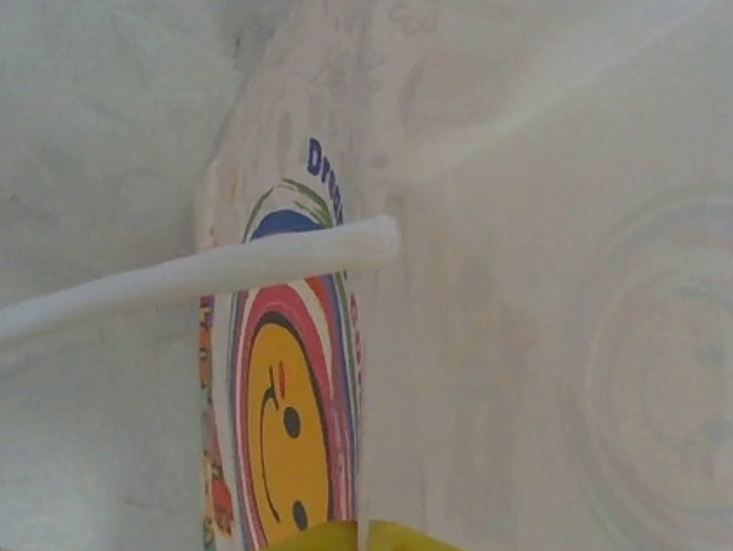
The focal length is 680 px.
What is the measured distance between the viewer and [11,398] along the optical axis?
0.310m

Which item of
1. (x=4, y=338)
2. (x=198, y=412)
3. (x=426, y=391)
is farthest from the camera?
(x=426, y=391)

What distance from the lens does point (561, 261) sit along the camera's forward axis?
0.352 metres

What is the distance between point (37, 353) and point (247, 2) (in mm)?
200

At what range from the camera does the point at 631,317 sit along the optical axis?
0.336 metres

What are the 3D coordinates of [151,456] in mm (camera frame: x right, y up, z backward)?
(-105, -89, -329)

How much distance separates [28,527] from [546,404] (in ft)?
0.852

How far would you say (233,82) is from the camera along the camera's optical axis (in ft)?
1.128

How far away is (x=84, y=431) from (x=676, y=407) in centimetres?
28.2

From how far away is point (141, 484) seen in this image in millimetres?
327

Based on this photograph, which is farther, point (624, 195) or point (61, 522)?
point (624, 195)

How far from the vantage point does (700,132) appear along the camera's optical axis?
332 millimetres

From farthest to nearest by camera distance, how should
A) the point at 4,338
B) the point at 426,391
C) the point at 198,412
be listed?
the point at 426,391 → the point at 198,412 → the point at 4,338

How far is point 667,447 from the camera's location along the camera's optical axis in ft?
1.058

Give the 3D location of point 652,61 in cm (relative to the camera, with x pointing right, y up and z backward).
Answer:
(14.1, 10.5, -34.2)

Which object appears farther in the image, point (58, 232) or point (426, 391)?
point (426, 391)

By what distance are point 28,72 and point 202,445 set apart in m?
0.194

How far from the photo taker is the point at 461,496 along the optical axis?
36.3 centimetres

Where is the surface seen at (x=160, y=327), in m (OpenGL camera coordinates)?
(-0.101, -0.026, -0.331)

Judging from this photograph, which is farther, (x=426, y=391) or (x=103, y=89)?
(x=426, y=391)

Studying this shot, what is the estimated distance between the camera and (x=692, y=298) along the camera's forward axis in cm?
32.6

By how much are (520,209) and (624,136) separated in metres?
0.062

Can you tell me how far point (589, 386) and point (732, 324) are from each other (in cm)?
7.1
